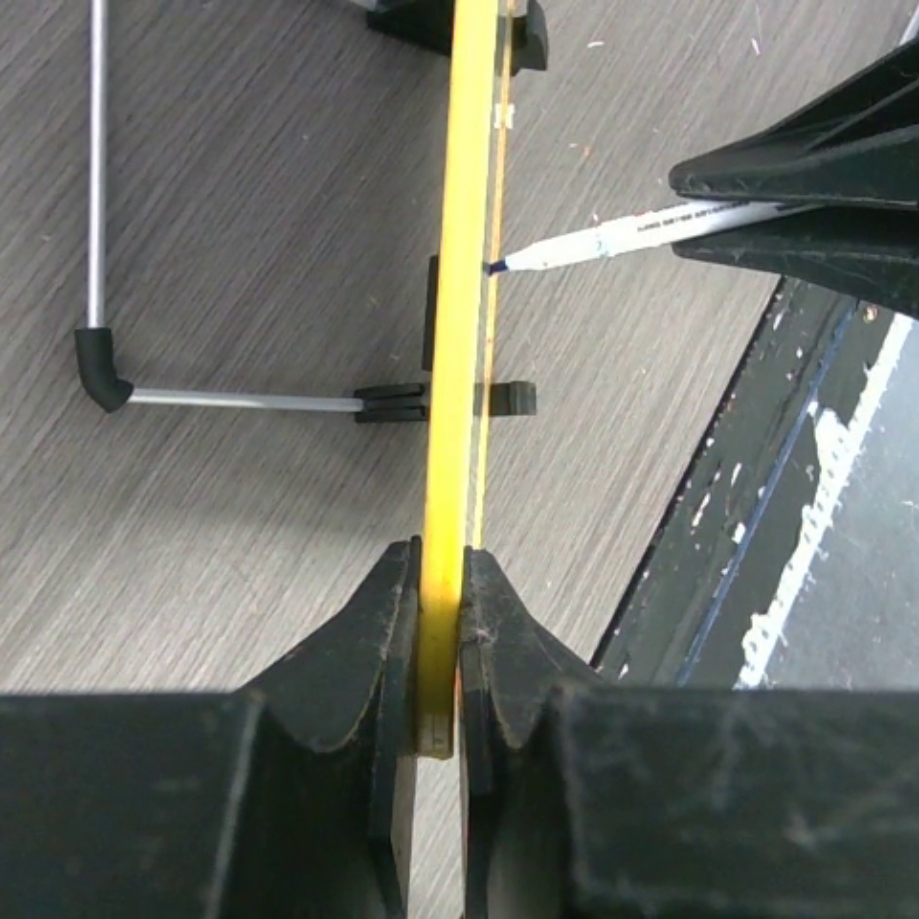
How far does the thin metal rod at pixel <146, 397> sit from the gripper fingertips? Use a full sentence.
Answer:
The thin metal rod at pixel <146, 397> is located 154 millimeters from the end effector's fingertips.
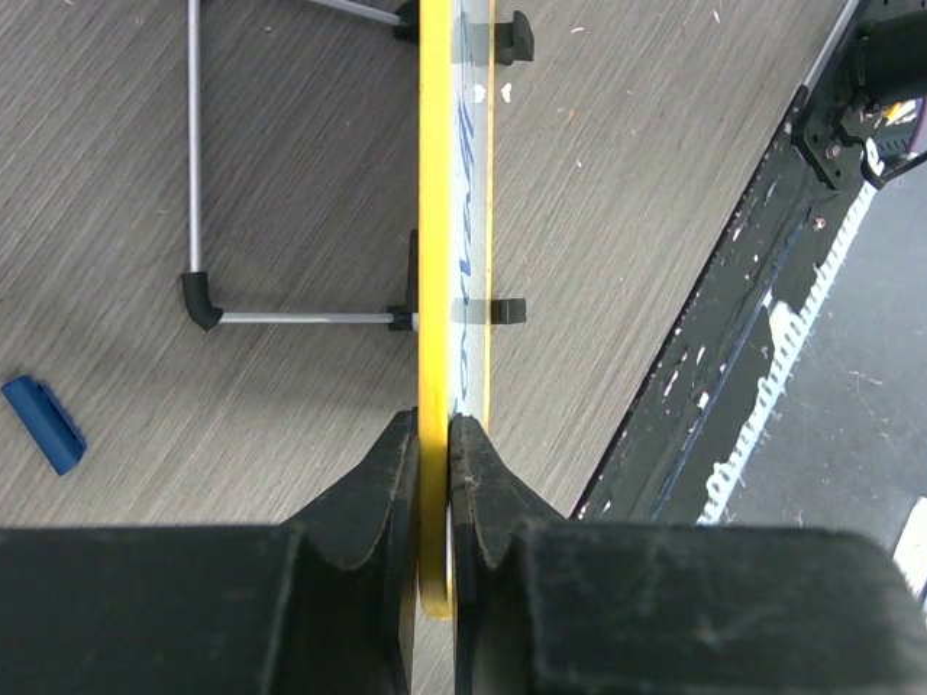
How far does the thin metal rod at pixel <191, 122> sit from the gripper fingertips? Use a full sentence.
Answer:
The thin metal rod at pixel <191, 122> is located 195 millimeters from the end effector's fingertips.
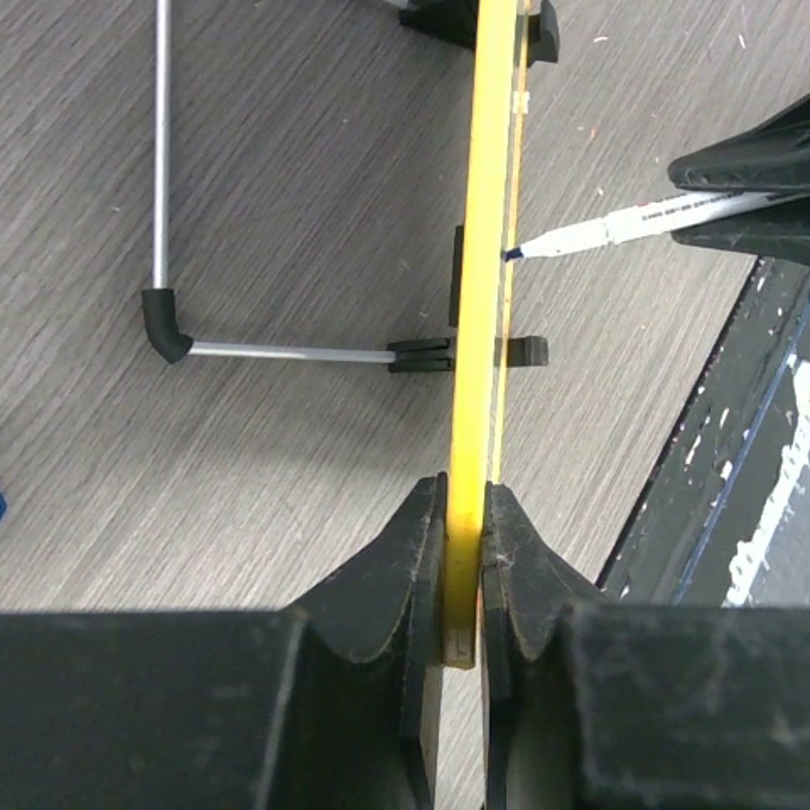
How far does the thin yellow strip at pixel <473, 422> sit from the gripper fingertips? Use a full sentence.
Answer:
The thin yellow strip at pixel <473, 422> is located 36 millimeters from the end effector's fingertips.
